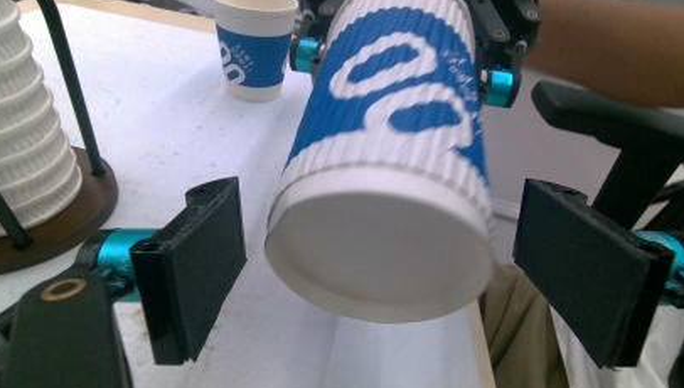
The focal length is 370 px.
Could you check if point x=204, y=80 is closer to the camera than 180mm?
No

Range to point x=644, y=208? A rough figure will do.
Approx. 423mm

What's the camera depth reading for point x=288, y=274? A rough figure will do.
Approx. 108mm

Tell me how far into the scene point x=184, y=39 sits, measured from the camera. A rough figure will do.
Approx. 468mm

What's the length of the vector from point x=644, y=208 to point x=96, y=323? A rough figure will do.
Approx. 539mm

